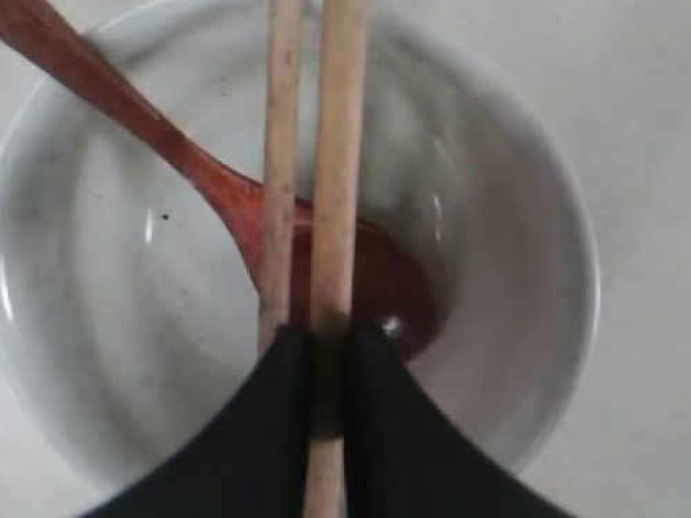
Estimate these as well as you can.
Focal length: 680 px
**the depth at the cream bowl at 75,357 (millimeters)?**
~169 mm.

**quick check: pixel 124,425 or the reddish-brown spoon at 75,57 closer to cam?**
The reddish-brown spoon at 75,57.

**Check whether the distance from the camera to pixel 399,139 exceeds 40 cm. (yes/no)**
No.

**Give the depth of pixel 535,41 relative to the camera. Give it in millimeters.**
~171 mm.

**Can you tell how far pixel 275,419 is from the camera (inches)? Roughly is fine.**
~3 in.

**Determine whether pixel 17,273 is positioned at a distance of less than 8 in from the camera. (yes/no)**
Yes.

